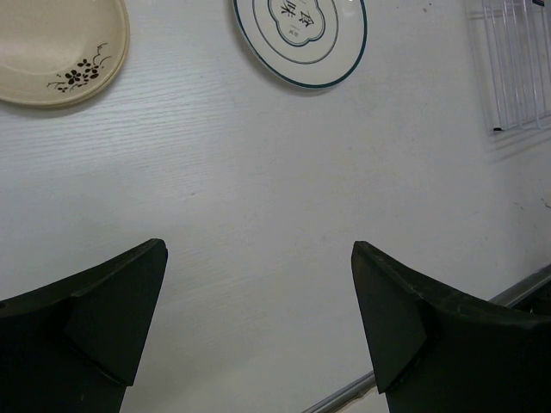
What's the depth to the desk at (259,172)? Roughly 38.6 cm from the viewpoint.
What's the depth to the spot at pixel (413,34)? Roughly 48.7 cm from the viewpoint.
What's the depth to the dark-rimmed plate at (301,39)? Roughly 40.1 cm from the viewpoint.
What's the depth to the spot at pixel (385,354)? Roughly 10.6 cm from the viewpoint.
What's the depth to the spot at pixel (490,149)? Roughly 56.7 cm from the viewpoint.
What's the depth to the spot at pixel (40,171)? Roughly 29.5 cm from the viewpoint.
